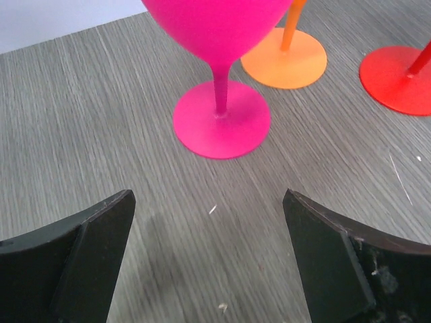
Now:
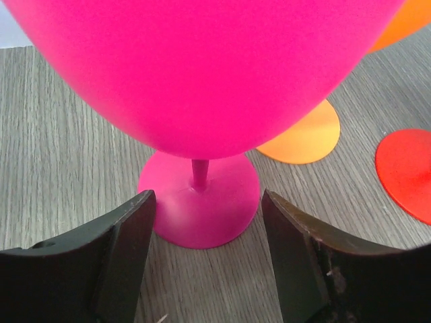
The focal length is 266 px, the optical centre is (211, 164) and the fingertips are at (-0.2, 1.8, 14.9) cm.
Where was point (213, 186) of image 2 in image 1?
[233, 112]
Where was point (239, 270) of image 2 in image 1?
[264, 169]
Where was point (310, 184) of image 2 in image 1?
[309, 101]
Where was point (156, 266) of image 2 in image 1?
[200, 175]
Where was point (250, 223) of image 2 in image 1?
[266, 135]
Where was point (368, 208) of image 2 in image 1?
[359, 111]
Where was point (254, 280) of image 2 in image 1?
[277, 174]
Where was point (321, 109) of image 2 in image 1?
[308, 44]
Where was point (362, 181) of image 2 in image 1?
[351, 92]
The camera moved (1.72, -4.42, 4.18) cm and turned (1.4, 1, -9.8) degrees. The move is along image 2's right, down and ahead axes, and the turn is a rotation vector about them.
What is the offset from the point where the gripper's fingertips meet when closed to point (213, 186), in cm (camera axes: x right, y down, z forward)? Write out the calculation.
Same point in image 1: (233, 112)
Lens distortion: small
Corrected for the turn = (233, 112) rotated by (-1.4, -1, 9.8) degrees = (236, 123)
Parallax in y = 123 − 186 = -63 px
Pixels from centre = 123 − 164 = -41 px
Depth = (focal length × move down − pixels from centre × move ahead) / parallax = (266 × (-4.42) − (-41) × 4.18) / (-63) = (-1175.72 − (-171.38)) / (-63) = -1004.34 / (-63) = 15.9 cm
Right of the camera = (x − centre x) × depth / focal length = (213 − 211) × 15.9 / 266 = 0.1 cm
Down from the camera = (y − centre y) × depth / focal length = (186 − 164) × 15.9 / 266 = 1.3 cm
From the fingertips = (right, down, depth) − fingertips = (0.1, 1.3, 15.9) − (-0.2, 1.8, 14.9) = (0.3, -0.5, 1.0) cm
Is that point where the fingertips would close? maybe
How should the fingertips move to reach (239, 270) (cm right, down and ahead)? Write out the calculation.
Same point in image 1: (264, 169)
Lens distortion: small
Corrected for the turn = (264, 169) rotated by (-1.4, -1, 9.8) degrees = (257, 184)
Parallax in y = 184 − 270 = -86 px
Pixels from centre = 184 − 164 = 20 px
Depth = (focal length × move down − pixels from centre × move ahead) / parallax = (266 × (-4.42) − 20 × 4.18) / (-86) = (-1175.72 − 83.6) / (-86) = -1259.32 / (-86) = 14.6 cm
Right of the camera = (x − centre x) × depth / focal length = (239 − 211) × 14.6 / 266 = 1.5 cm
Down from the camera = (y − centre y) × depth / focal length = (270 − 164) × 14.6 / 266 = 5.8 cm
From the fingertips = (right, down, depth) − fingertips = (1.5, 5.8, 14.6) − (-0.2, 1.8, 14.9) = (1.7, 4.0, -0.3) cm
Is that point where the fingertips would close? no
